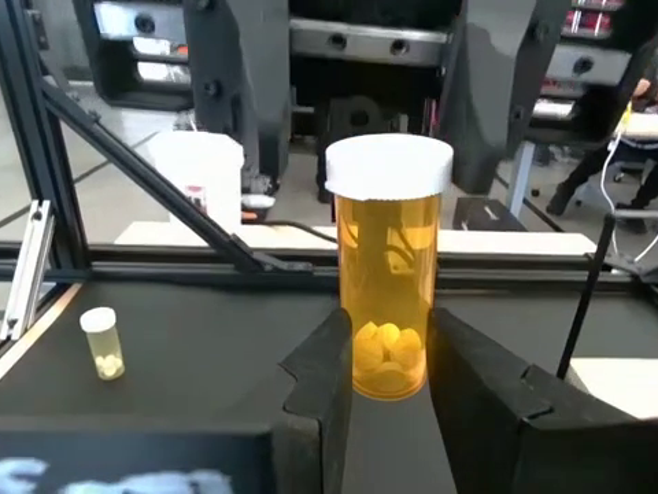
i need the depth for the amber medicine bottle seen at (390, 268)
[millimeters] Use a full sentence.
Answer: Along the camera's viewing axis, the amber medicine bottle seen at (390, 268) is 96 millimeters out.
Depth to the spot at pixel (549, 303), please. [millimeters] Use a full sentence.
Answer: From where the picture was taken, the spot at pixel (549, 303) is about 534 millimeters away.
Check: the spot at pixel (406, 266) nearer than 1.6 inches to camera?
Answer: nope
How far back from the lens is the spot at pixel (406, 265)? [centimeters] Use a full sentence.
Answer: The estimated depth of the spot at pixel (406, 265) from the camera is 9.6 centimeters.
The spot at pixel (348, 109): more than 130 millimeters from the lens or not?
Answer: yep
